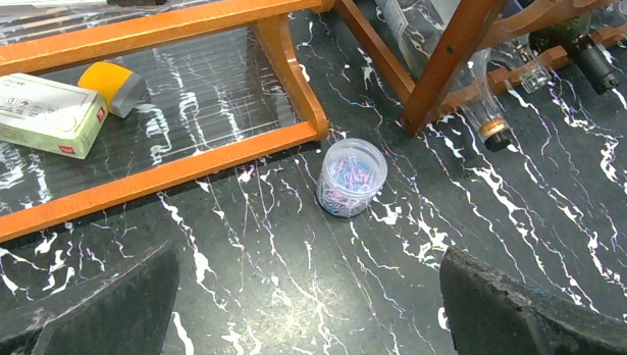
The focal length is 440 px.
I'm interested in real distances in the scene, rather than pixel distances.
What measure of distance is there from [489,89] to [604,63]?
18.9 cm

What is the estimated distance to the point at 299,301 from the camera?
39.3 cm

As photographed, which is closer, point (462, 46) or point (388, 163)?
point (462, 46)

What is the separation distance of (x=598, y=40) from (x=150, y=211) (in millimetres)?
577

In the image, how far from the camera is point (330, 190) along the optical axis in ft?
1.33

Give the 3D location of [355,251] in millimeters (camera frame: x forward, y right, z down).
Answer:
(424, 40, 72)

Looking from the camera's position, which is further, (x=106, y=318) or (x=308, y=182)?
(x=308, y=182)

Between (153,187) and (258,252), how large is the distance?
11.3 centimetres

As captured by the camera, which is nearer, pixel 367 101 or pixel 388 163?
pixel 388 163

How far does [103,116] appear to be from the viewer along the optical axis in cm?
42.2

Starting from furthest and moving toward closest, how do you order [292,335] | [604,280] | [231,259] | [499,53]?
[499,53] > [604,280] > [231,259] > [292,335]

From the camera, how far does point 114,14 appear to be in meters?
0.31

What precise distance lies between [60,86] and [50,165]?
0.08 metres

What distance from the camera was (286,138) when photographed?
0.44 metres

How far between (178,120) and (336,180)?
18.4 cm

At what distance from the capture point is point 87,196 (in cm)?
38.8

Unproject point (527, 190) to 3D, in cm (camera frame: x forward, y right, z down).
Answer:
(48.7, 23.8, 1.5)

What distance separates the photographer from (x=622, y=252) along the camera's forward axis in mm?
468

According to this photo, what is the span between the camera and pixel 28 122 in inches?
14.86

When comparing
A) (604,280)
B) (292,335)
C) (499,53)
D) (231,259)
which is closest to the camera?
(292,335)

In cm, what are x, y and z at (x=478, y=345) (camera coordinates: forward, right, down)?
(11.2, 4.3, 4.4)

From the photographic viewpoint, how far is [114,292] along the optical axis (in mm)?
102

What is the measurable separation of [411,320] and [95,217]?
1.003ft
